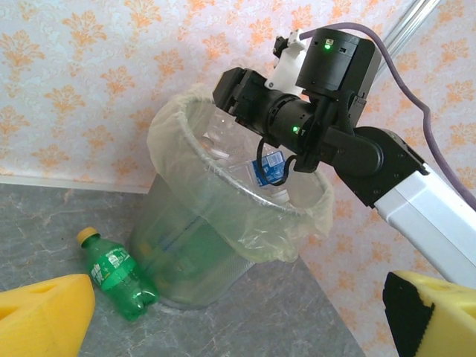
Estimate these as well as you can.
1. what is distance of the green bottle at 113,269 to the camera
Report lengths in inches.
16.7 in
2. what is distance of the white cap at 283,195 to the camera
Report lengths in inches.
20.9 in
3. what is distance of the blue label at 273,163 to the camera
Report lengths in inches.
19.7 in
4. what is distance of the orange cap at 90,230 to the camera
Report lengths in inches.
18.3 in
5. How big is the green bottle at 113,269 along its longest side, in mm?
160 mm
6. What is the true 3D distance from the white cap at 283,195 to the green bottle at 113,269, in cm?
30.4 cm
